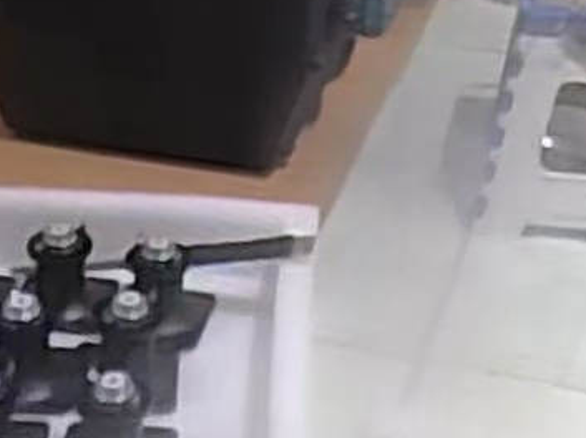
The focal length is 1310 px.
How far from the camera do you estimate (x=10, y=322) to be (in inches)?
42.18

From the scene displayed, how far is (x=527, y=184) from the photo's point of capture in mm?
1356

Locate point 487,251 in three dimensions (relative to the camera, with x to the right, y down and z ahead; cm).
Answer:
(19.6, 3.2, 132.9)

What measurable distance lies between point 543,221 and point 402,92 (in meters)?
0.399

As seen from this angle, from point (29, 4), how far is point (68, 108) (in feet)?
0.428

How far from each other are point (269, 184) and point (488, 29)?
0.511m

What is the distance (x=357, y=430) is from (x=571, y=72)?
0.454 m

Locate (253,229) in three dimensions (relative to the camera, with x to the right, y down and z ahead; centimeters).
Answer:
(-3.8, 1.0, 126.0)

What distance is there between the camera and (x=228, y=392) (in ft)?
3.789

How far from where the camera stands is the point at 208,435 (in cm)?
109.0

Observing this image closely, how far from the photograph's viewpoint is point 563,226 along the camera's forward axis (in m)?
1.376

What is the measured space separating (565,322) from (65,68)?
2.113 ft

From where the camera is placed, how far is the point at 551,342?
122.8 centimetres

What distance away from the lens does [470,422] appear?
112.9 centimetres

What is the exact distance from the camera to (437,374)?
117.1 centimetres

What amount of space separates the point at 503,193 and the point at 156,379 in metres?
0.447

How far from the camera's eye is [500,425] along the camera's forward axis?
1.126 metres

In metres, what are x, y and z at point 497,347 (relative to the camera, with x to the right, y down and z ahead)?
(0.187, 0.117, 1.207)
